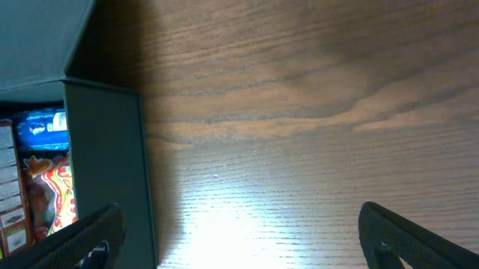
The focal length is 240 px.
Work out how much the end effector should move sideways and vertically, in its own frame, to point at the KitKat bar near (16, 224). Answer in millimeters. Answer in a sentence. The sideways and vertical offset from the gripper's axis to the KitKat bar near (16, 224) is 205 mm left and 98 mm down.
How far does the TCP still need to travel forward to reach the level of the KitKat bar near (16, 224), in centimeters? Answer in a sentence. The fingertips would come level with the KitKat bar near (16, 224) after a forward move of 9.5 cm.
